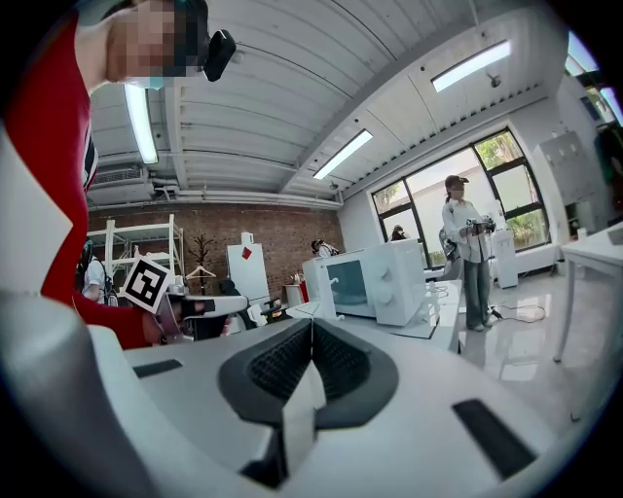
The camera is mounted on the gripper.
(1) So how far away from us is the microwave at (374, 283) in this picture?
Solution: 0.40 m
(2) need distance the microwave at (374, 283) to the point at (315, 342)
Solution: 0.35 m
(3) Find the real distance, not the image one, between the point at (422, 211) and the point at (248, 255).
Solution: 3.35 m
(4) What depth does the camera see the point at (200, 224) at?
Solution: 2.19 m
